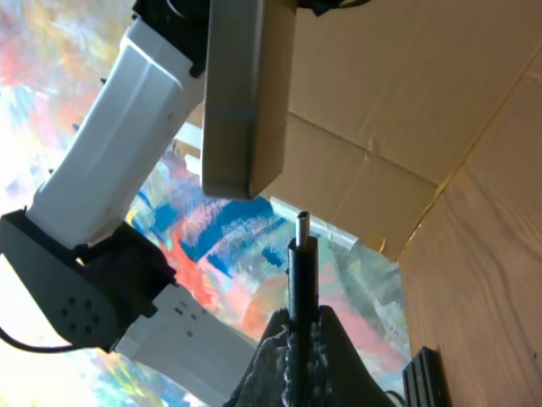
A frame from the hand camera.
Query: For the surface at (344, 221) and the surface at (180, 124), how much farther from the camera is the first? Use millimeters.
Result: 585 mm.
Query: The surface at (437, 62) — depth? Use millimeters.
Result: 681 mm.
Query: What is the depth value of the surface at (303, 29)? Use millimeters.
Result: 714 mm.
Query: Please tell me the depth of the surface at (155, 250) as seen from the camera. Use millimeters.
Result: 354 mm.
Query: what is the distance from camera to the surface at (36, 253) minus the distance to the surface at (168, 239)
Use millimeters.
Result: -740 mm.
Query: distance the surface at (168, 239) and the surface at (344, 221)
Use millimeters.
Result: 485 mm.
